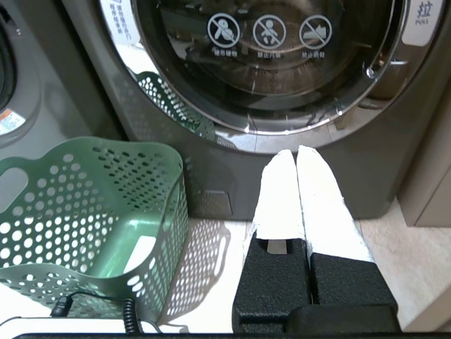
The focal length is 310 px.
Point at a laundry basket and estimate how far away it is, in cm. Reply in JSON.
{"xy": [98, 204], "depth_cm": 79.1}
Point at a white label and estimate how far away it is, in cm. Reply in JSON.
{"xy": [121, 22], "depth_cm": 47.4}
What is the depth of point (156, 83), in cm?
55.2
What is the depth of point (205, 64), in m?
0.53
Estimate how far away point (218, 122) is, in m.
0.60
